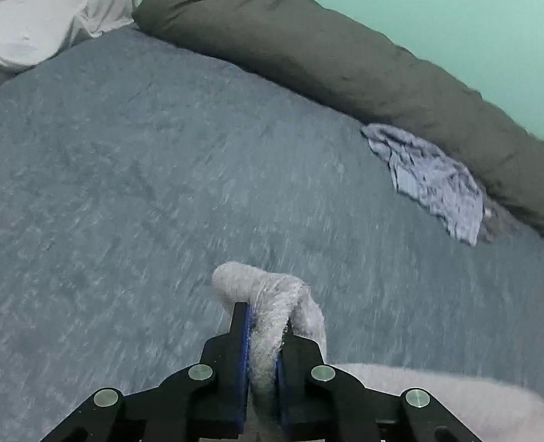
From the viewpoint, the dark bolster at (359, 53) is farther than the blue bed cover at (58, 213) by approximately 314 mm.
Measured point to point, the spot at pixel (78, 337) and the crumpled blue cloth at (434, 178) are 645 mm apart.
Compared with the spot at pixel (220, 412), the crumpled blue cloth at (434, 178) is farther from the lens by 508 mm.
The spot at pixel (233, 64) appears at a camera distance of 636 mm.
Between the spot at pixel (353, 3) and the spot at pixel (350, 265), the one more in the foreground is the spot at pixel (350, 265).
